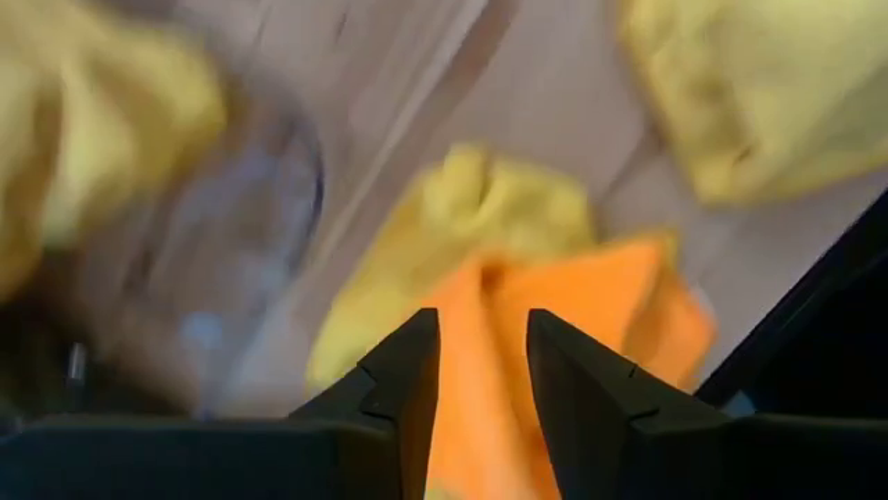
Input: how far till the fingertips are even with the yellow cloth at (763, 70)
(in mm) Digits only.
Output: 85
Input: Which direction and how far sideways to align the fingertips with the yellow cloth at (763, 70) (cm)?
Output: right: 10.9
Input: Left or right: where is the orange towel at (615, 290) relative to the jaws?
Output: right
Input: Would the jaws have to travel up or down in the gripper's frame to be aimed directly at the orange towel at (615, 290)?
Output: down
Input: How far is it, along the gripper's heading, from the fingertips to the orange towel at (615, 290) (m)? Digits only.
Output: 0.083
